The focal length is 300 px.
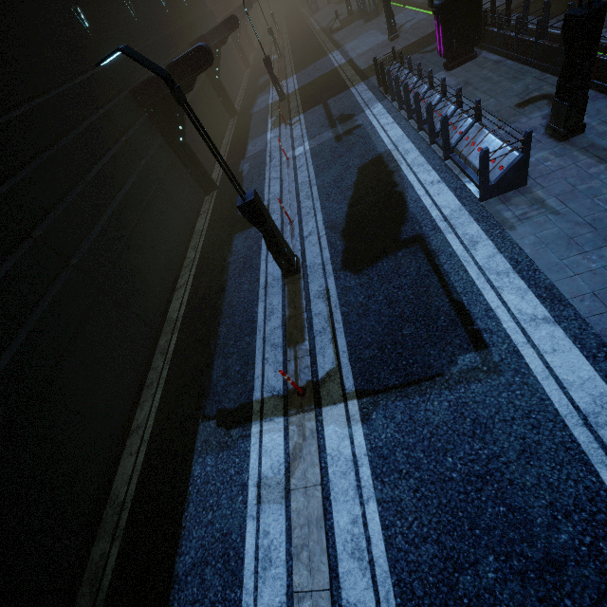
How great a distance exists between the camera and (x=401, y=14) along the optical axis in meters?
21.5

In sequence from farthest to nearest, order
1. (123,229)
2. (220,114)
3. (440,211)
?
(220,114) → (123,229) → (440,211)

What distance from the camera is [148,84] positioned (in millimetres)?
11914

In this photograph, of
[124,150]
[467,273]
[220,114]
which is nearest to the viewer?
[467,273]

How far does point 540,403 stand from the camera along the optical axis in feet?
14.5

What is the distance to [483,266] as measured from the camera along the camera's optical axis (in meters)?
6.22

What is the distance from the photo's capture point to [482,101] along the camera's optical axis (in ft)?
33.1

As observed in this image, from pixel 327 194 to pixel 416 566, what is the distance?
9771 millimetres

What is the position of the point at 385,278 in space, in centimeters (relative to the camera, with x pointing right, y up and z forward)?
(192, 59, 711)

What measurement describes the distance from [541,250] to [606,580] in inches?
196

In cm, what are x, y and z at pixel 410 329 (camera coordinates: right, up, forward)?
(212, -52, 603)

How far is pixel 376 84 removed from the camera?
15102 mm

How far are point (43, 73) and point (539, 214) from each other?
13595 millimetres

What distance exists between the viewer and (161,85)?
1198 cm

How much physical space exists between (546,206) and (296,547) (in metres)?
8.04

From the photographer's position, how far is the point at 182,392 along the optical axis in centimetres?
759

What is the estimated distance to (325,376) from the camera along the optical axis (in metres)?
6.19

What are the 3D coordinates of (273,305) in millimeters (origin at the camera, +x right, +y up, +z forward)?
(-803, -64, 8156)

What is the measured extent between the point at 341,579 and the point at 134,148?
13755 millimetres

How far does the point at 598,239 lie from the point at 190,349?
9.39 m

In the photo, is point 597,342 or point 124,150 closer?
point 597,342

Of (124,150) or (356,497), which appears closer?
(356,497)
